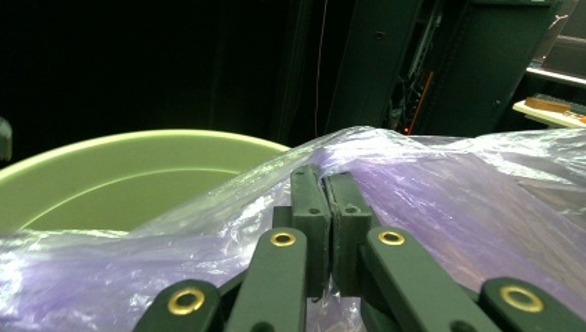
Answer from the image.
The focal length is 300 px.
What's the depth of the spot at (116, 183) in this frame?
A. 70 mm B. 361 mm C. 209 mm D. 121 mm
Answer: C
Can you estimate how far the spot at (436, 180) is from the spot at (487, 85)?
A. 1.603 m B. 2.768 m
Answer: A
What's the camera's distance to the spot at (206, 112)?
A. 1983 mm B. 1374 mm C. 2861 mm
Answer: B
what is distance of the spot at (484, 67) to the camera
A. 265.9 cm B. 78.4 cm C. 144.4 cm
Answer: C
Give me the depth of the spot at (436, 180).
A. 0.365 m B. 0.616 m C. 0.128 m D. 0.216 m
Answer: C
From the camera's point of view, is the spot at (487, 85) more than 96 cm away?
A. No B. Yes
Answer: B
